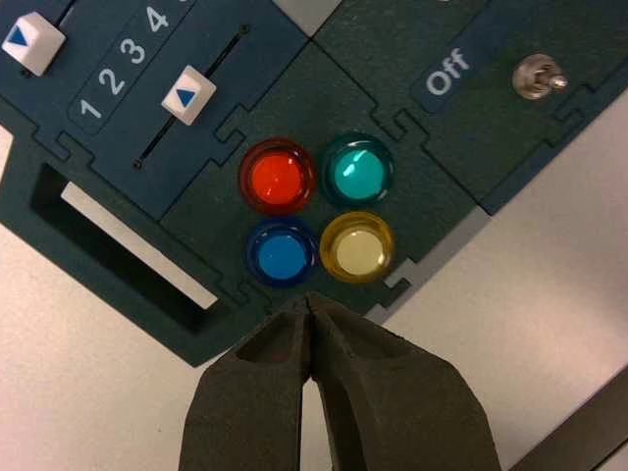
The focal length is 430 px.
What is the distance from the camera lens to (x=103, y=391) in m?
0.298

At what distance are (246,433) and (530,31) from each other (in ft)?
0.595

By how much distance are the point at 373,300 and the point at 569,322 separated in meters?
0.190

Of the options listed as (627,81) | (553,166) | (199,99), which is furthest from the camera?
(553,166)

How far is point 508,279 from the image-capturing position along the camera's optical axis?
299 millimetres

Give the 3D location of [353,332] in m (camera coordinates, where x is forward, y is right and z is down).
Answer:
(0.104, 0.009, 0.023)

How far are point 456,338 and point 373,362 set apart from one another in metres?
0.242

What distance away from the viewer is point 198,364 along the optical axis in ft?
0.661

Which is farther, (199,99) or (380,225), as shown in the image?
(380,225)

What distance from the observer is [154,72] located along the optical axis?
165mm

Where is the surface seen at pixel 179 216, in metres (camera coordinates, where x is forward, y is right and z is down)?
(0.182, -0.059, -0.008)

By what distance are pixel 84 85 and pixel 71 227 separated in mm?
65

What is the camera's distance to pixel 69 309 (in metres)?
0.279

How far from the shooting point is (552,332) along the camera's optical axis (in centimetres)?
31.3

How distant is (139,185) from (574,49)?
0.185 meters

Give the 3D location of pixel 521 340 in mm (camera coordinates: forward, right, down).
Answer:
(313, 146, 75)

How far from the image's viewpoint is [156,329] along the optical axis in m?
0.194

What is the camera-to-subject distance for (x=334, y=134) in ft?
0.585

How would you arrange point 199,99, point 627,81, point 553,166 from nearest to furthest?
1. point 199,99
2. point 627,81
3. point 553,166

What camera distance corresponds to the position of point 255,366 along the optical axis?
0.277 feet

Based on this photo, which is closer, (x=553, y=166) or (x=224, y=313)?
(x=224, y=313)

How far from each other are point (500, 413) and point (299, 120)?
278 millimetres

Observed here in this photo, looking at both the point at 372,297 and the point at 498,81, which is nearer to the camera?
the point at 498,81
